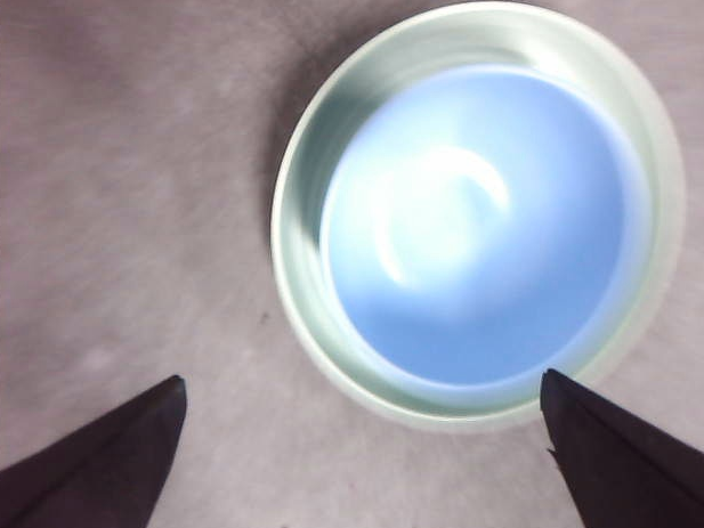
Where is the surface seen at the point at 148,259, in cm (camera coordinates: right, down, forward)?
(-9.7, -0.2, 25.0)

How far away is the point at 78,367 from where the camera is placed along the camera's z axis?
0.837ft

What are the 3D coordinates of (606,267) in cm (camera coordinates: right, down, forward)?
(11.3, 0.2, 22.7)

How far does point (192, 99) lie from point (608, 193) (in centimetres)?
18.9

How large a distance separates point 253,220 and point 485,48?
13.6cm

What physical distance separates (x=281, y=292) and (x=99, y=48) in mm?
132

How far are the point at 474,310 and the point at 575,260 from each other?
0.173 feet

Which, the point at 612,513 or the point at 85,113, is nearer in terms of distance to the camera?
the point at 612,513

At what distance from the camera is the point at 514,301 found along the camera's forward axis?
253 mm

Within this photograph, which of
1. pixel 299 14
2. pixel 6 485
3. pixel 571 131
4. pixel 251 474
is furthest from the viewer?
pixel 251 474

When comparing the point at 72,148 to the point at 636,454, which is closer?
the point at 636,454

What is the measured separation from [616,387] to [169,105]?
0.289m

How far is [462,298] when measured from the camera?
0.260 metres

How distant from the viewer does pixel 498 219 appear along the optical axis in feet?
0.851

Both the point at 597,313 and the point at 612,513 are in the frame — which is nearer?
the point at 612,513

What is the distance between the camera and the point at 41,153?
234mm

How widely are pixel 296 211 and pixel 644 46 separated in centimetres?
20.1

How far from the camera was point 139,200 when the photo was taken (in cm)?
24.4

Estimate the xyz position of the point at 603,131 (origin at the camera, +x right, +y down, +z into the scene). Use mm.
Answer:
(101, -54, 208)

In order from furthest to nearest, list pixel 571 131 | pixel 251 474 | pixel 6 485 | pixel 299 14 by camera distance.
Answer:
pixel 251 474 > pixel 299 14 > pixel 571 131 > pixel 6 485

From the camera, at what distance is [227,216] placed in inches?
9.90

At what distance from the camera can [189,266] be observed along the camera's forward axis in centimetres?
25.3

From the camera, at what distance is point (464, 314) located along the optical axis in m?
0.255
